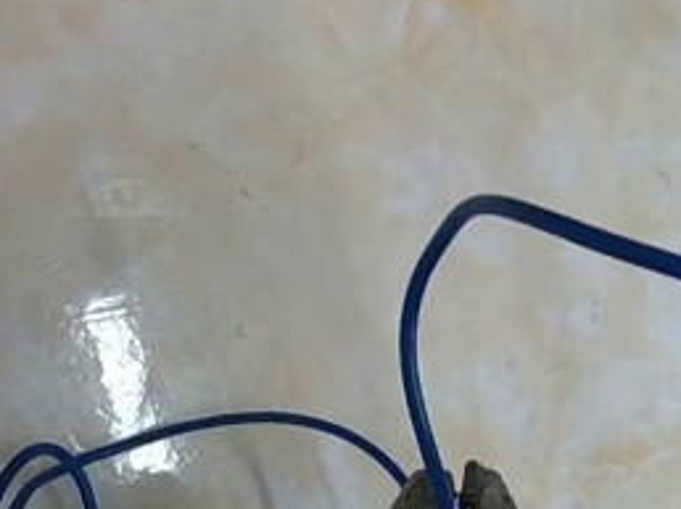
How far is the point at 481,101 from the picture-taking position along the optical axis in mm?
224

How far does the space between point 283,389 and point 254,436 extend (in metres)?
0.010

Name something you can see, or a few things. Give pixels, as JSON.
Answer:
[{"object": "thin blue wire", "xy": [624, 246]}]

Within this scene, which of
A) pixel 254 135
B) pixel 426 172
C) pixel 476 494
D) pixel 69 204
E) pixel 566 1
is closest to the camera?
pixel 476 494

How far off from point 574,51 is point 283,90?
82mm

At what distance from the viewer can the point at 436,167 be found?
214 mm

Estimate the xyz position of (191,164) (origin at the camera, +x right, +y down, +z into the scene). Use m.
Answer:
(-0.025, -0.015, 0.183)

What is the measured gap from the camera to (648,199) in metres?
0.250

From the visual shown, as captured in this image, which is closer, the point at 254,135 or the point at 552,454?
the point at 254,135

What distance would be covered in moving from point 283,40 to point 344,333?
5.6cm

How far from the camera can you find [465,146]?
219 millimetres

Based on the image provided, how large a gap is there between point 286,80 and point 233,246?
0.113ft

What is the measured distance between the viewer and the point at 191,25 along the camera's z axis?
0.188m

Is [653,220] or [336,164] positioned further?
[653,220]

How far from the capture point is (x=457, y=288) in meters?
0.212

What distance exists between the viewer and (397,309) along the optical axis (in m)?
0.202

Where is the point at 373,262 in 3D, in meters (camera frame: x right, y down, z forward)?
(0.007, 0.002, 0.201)

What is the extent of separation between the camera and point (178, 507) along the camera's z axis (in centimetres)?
17.0
